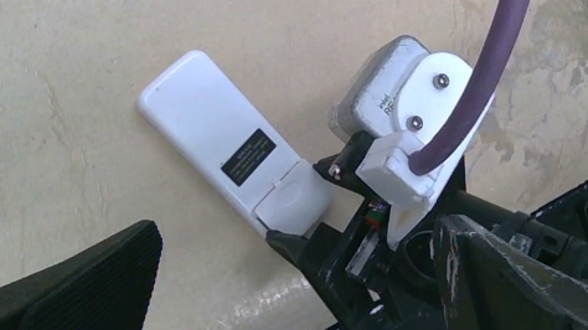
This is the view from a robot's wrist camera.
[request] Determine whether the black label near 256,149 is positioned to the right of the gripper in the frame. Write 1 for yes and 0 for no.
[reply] 0
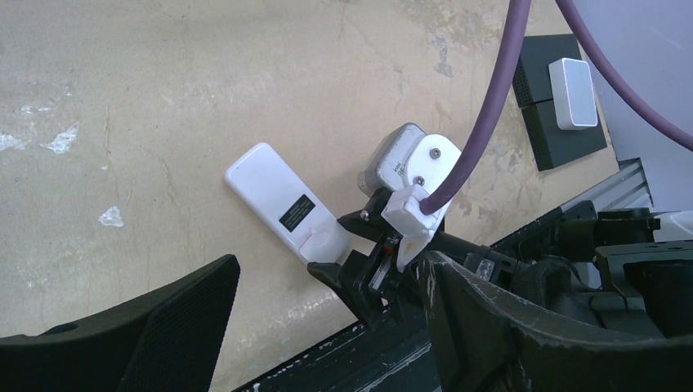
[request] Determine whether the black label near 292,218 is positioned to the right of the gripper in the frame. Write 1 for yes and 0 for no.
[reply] 0
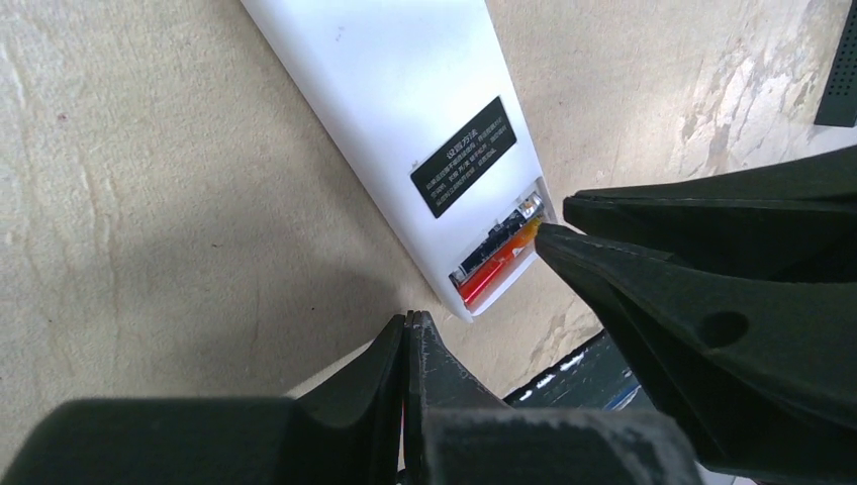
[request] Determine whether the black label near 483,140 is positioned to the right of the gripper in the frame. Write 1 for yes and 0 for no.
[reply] 1
